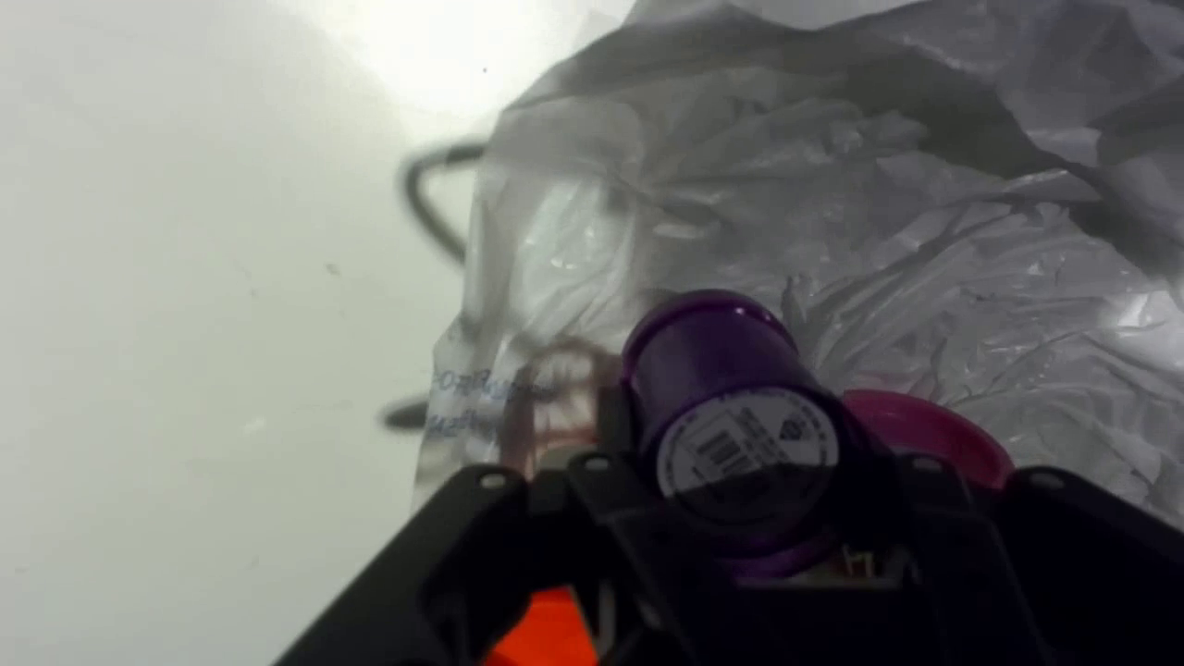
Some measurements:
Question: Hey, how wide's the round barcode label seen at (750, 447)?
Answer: roughly 35 mm

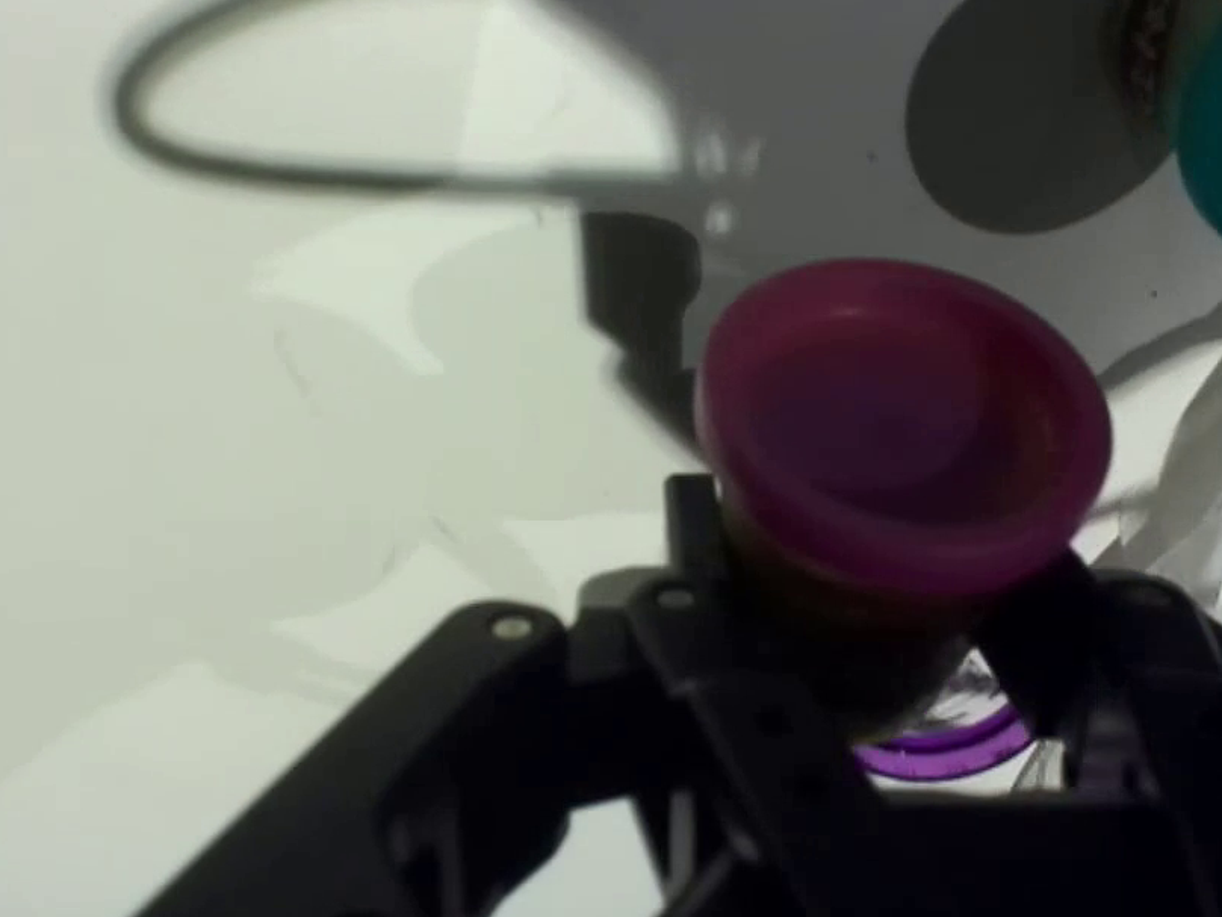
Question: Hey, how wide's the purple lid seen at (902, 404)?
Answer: roughly 50 mm

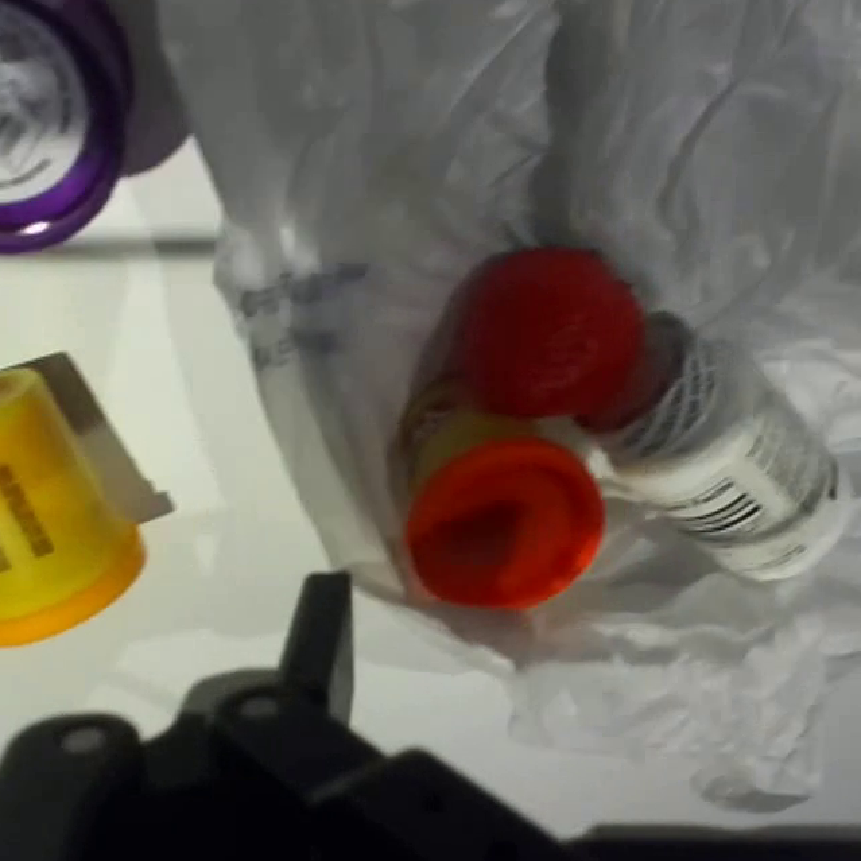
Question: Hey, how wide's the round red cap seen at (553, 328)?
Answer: roughly 46 mm

